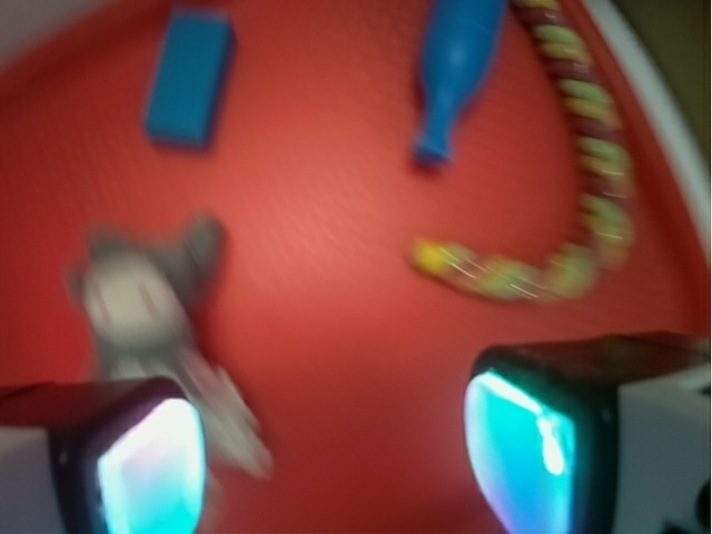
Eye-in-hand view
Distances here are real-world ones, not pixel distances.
1. how far is it pixel (76, 227) to pixel (654, 115)
313 mm
2. Distance, pixel (58, 23) to pixel (557, 305)?
290 mm
3. Need depth of pixel (557, 305) from the camera.
174 mm
4. Estimate how far from the lens pixel (462, 208) is.
175 mm
